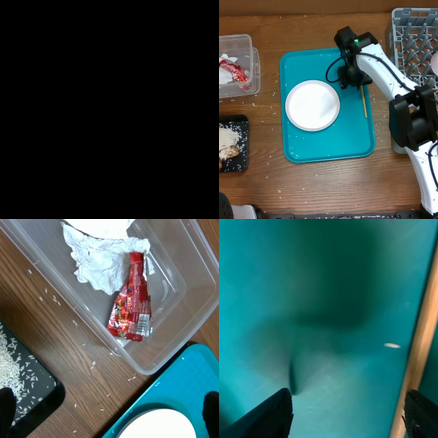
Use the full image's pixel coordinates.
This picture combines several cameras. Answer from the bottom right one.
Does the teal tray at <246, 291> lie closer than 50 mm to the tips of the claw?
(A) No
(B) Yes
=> A
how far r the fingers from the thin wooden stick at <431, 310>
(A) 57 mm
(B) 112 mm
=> A
